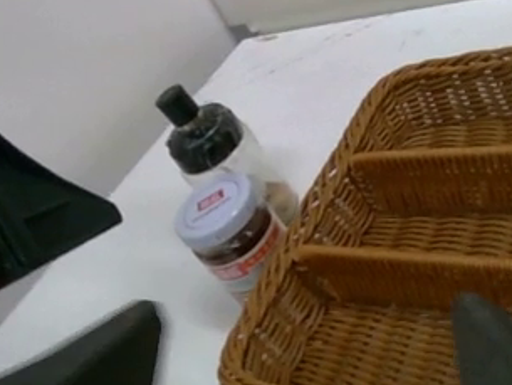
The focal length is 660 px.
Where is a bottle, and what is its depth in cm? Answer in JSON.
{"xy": [208, 143], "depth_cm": 49.4}
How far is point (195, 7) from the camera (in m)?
0.91
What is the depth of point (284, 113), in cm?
69.1
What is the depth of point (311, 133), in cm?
63.7
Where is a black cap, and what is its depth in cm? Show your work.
Location: (175, 101)
Edges: (164, 90), (191, 120)
Apparent size = sqrt((191 - 164)^2 + (120 - 90)^2) = 40 px
Real size ≈ 2.9 cm
Depth = focal length * real size / apparent size = 660 * 2.9 / 40 = 47.9 cm
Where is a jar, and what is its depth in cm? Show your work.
Location: (227, 224)
Edges: (202, 260), (264, 203)
Apparent size = sqrt((264 - 202)^2 + (260 - 203)^2) = 84 px
Real size ≈ 5.6 cm
Depth = focal length * real size / apparent size = 660 * 5.6 / 84 = 44.0 cm
